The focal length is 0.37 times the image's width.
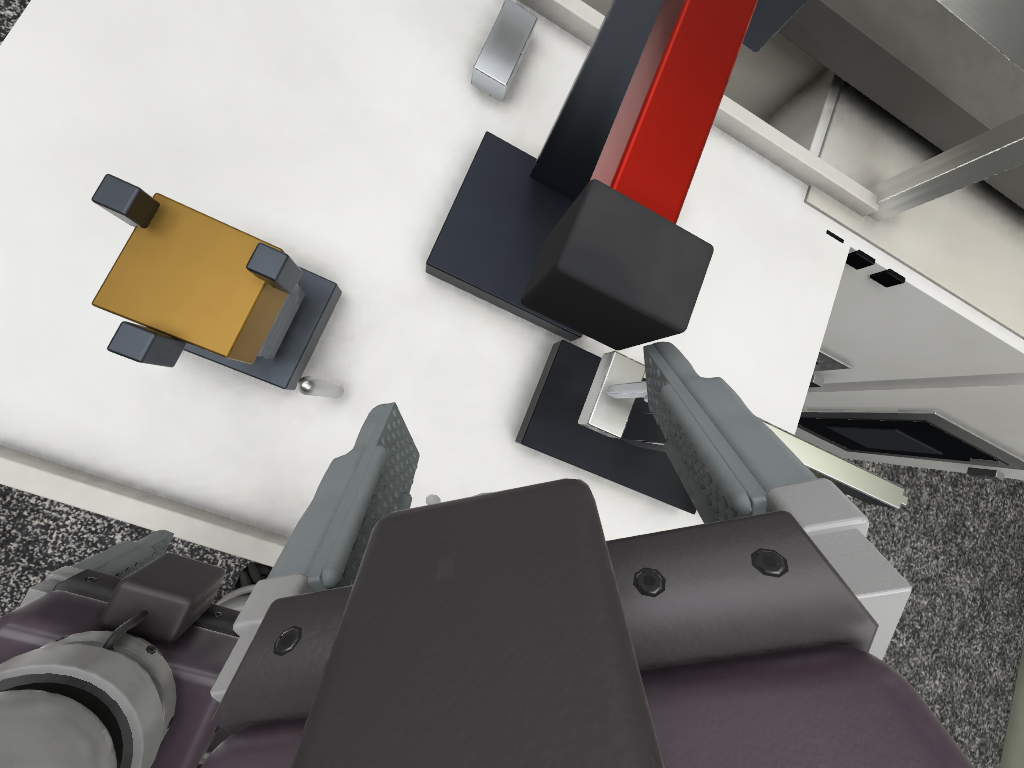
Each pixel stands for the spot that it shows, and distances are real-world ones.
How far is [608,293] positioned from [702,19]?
11.1 cm

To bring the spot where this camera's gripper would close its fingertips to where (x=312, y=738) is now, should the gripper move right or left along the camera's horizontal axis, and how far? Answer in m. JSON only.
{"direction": "left", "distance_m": 0.022}

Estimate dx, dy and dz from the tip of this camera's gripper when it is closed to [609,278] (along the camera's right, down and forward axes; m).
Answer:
(0.023, -0.037, -0.045)

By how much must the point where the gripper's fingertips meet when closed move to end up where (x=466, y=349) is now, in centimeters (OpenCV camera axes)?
(-5.4, -4.5, 27.9)

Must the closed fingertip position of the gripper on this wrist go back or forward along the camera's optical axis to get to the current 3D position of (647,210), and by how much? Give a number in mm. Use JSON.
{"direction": "back", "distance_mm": 41}

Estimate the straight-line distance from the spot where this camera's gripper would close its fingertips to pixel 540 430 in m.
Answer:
0.266

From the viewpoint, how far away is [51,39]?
0.366 metres

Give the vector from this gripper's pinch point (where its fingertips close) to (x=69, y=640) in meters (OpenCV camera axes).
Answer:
(-0.180, 0.094, 0.003)

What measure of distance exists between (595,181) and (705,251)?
0.129 feet

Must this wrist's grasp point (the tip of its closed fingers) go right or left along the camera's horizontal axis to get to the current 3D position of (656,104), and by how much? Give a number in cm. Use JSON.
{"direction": "right", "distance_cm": 4.4}

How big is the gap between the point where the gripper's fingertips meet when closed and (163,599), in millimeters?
185

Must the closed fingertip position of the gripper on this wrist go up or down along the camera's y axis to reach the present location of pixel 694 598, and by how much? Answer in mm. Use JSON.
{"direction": "down", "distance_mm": 23}

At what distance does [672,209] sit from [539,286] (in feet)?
0.171

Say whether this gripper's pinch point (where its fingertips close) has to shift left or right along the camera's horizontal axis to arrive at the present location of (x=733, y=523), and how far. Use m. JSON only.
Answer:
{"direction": "right", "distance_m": 0.032}

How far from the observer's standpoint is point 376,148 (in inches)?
16.81

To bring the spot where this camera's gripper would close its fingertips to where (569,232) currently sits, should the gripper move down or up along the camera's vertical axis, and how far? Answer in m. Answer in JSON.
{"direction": "up", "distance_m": 0.050}

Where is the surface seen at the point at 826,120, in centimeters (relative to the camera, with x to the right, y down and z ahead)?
(44.4, -37.2, 57.1)

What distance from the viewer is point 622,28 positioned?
257mm

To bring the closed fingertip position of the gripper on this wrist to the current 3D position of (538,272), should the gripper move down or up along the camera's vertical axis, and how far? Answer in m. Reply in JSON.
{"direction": "up", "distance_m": 0.045}

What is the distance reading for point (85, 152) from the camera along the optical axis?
0.368 metres
